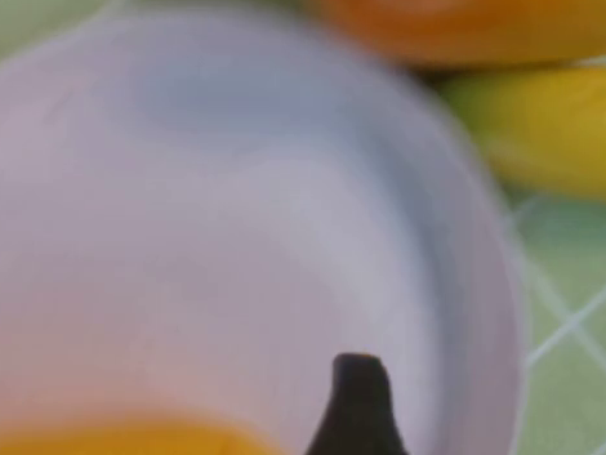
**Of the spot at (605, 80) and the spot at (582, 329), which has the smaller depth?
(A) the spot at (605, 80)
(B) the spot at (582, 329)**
A

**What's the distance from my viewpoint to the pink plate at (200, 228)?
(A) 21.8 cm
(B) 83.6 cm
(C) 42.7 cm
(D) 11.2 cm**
A

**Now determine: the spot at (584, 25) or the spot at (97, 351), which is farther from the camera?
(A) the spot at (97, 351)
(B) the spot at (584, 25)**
A

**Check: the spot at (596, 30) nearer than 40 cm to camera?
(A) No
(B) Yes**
B

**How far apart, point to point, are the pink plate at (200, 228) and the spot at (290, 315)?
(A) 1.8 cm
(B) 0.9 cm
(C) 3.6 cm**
C

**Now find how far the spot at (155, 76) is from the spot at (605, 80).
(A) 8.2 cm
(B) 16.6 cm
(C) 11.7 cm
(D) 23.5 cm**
C

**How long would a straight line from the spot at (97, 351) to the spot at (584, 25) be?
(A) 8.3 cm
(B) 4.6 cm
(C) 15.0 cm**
C

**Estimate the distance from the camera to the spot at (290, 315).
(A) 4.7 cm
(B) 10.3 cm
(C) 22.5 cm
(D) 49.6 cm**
C

